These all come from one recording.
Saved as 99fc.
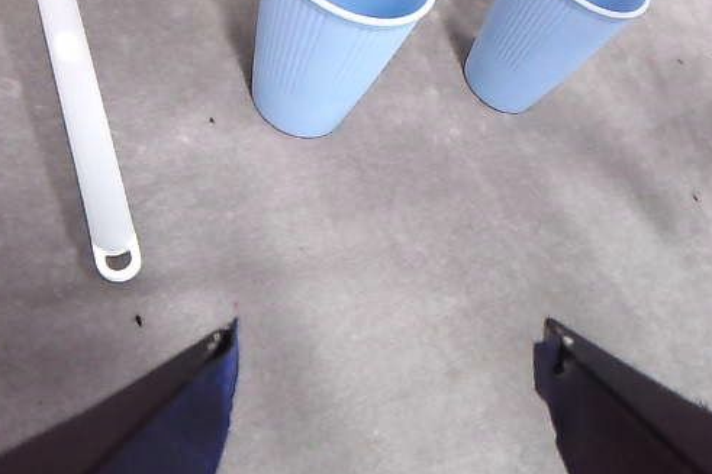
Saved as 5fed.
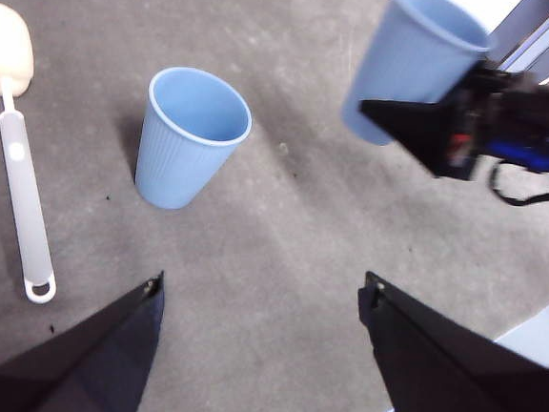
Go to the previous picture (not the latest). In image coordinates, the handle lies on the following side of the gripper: left.
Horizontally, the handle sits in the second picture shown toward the left.
